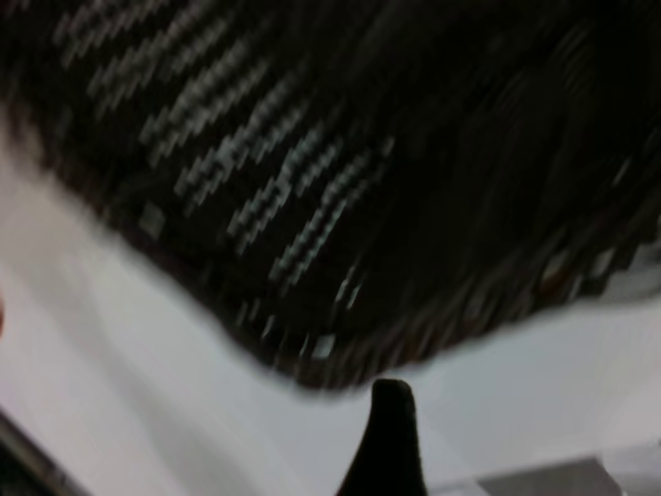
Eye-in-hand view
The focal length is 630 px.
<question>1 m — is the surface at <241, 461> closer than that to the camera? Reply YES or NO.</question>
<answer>YES</answer>
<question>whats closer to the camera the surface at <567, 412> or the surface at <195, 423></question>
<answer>It's the surface at <567, 412>.</answer>
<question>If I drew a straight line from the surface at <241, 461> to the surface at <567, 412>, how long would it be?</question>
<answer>I'd say 0.314 m.</answer>
